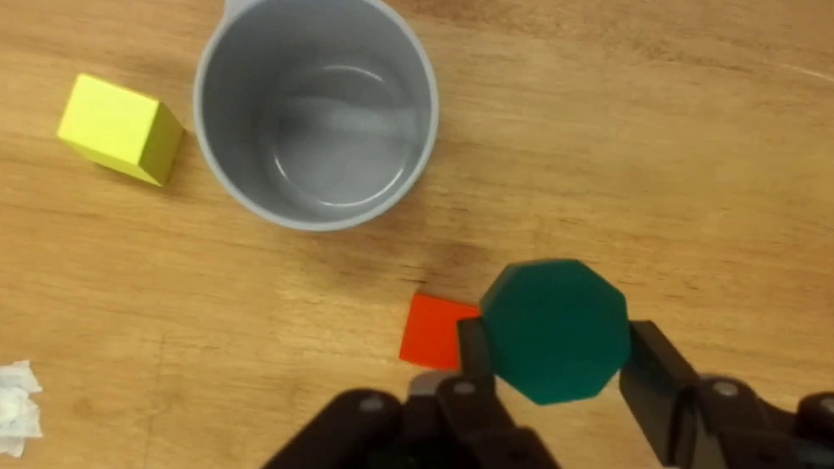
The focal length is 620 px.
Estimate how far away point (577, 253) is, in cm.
27.9
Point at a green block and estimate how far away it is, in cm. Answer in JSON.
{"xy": [555, 310], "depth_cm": 16.2}
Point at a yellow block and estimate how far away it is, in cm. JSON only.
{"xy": [120, 127], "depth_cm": 24.5}
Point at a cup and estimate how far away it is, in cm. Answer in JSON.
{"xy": [315, 91], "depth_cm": 27.0}
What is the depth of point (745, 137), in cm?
27.7
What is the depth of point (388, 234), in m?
0.277
